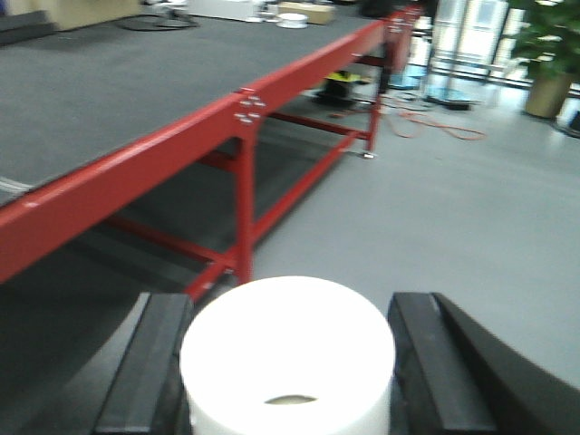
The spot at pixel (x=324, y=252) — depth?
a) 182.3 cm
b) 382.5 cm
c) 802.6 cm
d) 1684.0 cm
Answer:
a)
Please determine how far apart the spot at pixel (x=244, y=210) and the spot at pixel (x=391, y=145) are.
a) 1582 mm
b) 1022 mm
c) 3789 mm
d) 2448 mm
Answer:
a)
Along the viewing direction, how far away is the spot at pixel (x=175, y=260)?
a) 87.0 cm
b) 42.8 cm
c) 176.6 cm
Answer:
c)
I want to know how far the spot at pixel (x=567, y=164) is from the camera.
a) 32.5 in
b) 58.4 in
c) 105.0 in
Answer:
c)
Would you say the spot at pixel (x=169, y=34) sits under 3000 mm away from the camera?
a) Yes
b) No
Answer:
a)
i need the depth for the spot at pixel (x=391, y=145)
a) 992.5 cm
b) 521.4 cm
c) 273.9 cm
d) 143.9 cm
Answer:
c)
